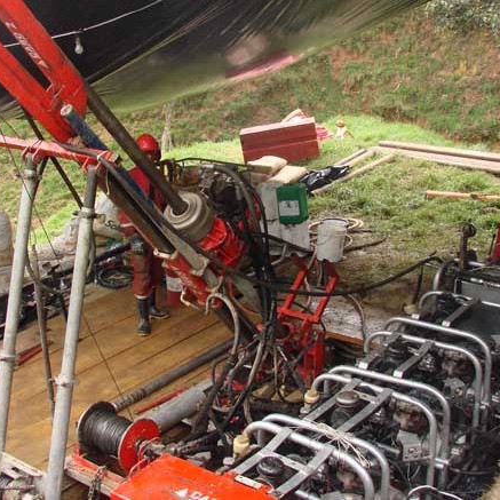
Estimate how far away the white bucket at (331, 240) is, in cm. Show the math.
Opposite edges: (331, 218), (331, 262)
Actual size ≈ 39.4 cm
Size in pixels = 262 - 218 = 44 px
Focal length ≈ 710 px
Distance = focal length * actual size / size in pixels = 710 * 39.4 / 44 = 635.8 cm
